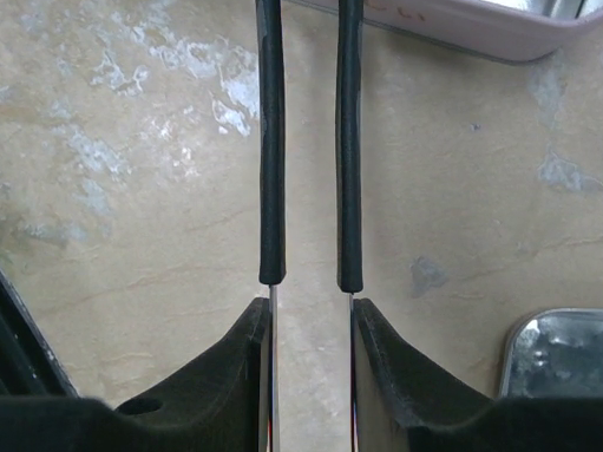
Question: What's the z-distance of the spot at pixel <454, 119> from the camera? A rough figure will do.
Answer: roughly 0.21 m

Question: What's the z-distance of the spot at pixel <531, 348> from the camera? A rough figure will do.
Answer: roughly 0.21 m

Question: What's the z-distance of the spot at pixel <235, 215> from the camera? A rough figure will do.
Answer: roughly 0.23 m

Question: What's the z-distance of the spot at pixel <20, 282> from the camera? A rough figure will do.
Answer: roughly 0.25 m

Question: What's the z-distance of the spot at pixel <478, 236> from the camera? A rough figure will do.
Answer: roughly 0.22 m

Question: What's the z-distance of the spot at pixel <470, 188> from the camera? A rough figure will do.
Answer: roughly 0.21 m

